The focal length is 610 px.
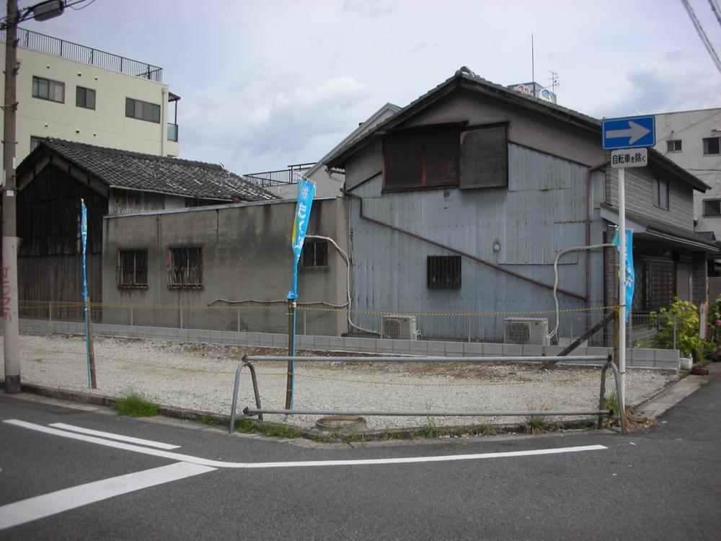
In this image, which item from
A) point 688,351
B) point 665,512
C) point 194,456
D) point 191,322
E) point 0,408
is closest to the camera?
point 665,512

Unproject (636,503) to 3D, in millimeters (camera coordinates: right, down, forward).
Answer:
(2127, 1793, 4691)

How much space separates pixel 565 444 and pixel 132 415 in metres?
5.63

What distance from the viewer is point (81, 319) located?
1945 cm

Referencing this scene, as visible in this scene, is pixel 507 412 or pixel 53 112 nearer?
pixel 507 412

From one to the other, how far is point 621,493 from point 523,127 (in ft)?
34.1

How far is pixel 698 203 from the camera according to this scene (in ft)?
114

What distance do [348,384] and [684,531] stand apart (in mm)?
7047

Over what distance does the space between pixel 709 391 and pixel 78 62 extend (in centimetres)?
3459

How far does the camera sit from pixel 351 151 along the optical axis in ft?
52.2

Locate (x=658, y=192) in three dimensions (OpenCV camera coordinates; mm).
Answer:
(8140, -2136, 16609)

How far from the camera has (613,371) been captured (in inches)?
268

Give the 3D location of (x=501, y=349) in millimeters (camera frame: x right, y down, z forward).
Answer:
(2922, 1637, 12609)

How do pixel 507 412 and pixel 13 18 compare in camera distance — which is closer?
pixel 507 412

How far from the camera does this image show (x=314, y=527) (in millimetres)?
4285

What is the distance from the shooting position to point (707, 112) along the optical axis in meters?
35.0

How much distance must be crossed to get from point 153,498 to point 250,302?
38.6 feet

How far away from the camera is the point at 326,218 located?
15719 mm

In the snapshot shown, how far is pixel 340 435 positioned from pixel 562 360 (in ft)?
8.64

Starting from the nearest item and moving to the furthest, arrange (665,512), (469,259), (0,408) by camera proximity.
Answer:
(665,512), (0,408), (469,259)

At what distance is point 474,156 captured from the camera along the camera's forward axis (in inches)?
563

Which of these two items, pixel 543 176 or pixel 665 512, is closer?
pixel 665 512

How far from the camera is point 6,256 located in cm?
1016
